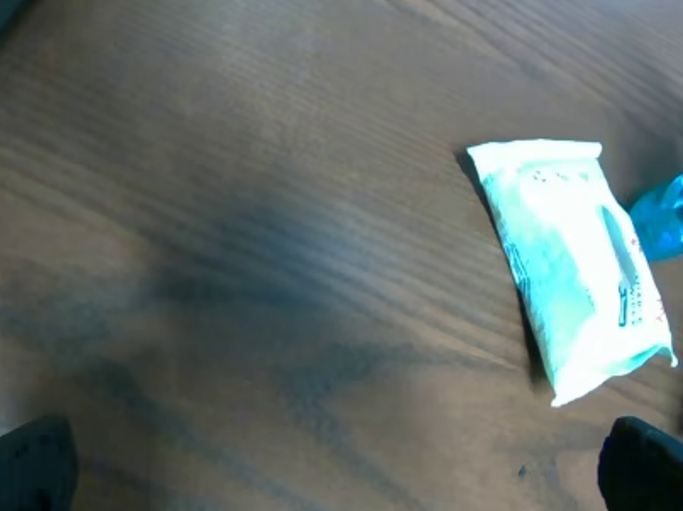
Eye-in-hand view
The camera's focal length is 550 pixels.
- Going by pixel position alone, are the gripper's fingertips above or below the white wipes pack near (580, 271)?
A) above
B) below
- B
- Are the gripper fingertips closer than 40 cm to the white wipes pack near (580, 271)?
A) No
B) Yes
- B
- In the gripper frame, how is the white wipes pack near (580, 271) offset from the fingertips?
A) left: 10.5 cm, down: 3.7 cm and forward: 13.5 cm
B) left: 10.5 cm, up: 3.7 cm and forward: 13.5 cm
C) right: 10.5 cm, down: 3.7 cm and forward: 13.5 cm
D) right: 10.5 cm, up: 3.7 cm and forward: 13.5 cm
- C
